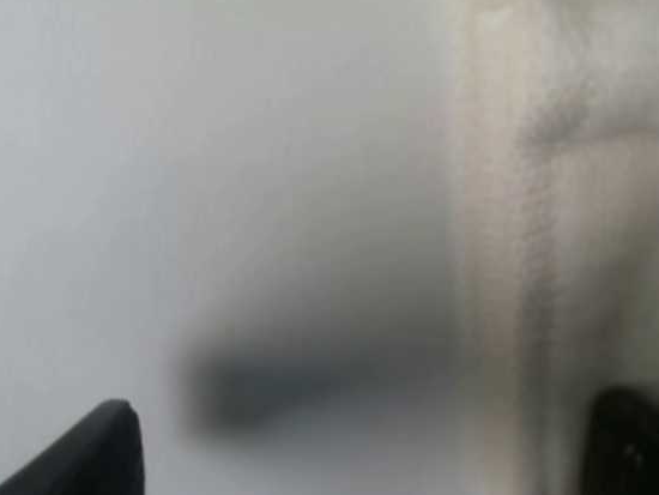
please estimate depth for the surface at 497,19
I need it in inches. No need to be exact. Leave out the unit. 4
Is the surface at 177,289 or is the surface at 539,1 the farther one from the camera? surface at 177,289
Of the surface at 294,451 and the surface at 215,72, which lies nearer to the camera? surface at 215,72
